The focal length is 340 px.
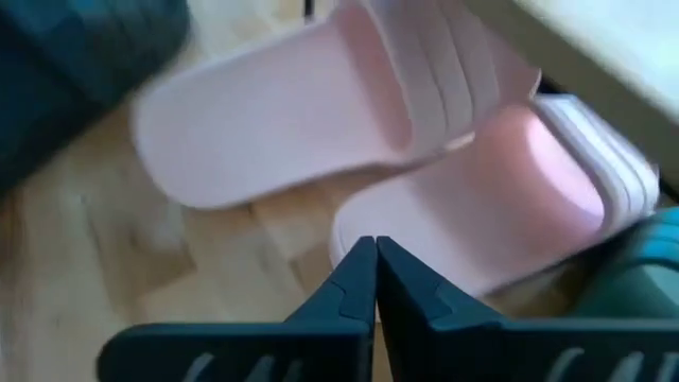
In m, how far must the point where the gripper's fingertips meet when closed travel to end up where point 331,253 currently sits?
0.093

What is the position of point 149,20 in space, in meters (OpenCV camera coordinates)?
(-0.137, -0.119, 0.237)

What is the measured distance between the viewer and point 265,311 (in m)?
0.178

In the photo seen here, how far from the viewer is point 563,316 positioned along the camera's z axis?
0.629 ft

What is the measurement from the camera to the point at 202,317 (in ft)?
0.567

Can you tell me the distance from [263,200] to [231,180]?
0.023 m

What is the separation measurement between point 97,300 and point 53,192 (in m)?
0.077

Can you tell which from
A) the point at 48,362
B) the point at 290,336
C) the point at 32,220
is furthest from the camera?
the point at 32,220

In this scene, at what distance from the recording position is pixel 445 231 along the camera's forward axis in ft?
0.661

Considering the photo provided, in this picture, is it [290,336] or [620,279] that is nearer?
[290,336]

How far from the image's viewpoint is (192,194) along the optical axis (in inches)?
8.16

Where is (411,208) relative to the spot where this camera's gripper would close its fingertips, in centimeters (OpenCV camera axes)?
(2.9, -0.8, 9.8)

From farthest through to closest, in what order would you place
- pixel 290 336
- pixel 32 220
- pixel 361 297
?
pixel 32 220
pixel 361 297
pixel 290 336

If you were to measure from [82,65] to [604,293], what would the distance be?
31.3 cm

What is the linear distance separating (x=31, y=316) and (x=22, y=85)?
114mm

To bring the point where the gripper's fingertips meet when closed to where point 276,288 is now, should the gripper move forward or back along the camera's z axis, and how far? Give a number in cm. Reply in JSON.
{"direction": "forward", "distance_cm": 7.7}

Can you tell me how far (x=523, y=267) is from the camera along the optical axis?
0.194 metres

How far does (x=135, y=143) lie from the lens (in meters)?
0.222

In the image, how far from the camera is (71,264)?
0.178m

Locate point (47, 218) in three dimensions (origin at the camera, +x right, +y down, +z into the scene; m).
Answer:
(-0.167, 0.015, 0.190)

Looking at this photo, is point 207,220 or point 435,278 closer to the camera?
point 435,278

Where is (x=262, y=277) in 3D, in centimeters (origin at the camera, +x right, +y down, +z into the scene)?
(-4.6, 4.7, 18.8)

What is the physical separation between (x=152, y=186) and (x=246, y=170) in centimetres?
5.7

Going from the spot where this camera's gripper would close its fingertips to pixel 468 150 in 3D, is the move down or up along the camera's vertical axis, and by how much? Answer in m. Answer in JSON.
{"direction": "up", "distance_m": 0.046}

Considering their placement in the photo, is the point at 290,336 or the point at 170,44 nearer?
the point at 290,336

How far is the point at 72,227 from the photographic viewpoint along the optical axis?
189 mm
